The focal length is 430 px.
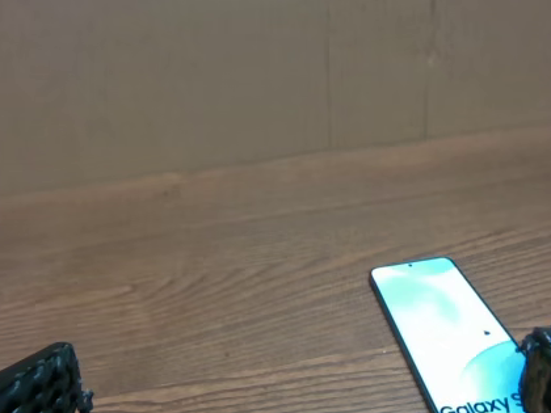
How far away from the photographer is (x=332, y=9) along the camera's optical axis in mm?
538

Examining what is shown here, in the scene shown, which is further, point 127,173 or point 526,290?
point 127,173

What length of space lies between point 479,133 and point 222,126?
37.9 centimetres

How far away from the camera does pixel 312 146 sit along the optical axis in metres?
0.615

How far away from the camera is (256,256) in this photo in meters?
0.410

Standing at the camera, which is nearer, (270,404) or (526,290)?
(270,404)

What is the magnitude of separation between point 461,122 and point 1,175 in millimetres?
647

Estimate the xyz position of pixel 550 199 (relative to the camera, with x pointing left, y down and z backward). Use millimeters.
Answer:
(-297, -7, -448)

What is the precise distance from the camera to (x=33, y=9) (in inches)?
19.51

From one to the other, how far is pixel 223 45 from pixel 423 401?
456 mm

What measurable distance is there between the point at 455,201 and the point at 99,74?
1.480 feet

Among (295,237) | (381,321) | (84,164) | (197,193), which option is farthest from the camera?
(84,164)

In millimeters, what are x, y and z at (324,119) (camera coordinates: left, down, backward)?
(-69, -121, -599)

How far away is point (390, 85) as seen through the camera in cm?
59.1

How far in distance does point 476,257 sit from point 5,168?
57.7 cm

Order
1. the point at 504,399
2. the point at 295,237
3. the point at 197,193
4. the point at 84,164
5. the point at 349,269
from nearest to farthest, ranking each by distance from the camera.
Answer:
1. the point at 504,399
2. the point at 349,269
3. the point at 295,237
4. the point at 197,193
5. the point at 84,164

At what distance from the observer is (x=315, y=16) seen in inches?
21.21

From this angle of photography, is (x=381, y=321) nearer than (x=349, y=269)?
Yes

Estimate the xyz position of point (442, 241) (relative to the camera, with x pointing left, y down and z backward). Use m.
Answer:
(-0.160, 0.034, -0.401)

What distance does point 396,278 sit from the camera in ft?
1.145

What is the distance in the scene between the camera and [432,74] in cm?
59.1

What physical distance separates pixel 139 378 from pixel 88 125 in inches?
14.76

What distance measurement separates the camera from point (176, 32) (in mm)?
526
